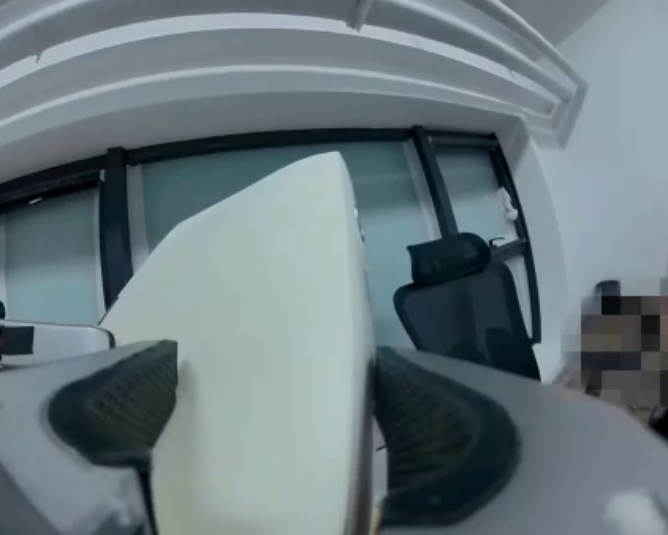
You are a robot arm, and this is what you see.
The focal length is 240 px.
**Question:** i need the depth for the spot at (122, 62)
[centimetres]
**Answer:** 46.9 cm

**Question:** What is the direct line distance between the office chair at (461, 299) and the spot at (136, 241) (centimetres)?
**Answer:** 135.1 cm

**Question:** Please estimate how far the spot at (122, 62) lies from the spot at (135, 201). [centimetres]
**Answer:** 62.3 cm

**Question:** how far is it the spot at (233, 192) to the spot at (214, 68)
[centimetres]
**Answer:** 55.8 cm

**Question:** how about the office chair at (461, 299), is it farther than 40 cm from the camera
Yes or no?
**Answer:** Yes

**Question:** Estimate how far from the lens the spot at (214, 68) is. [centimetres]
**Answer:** 66.1 cm

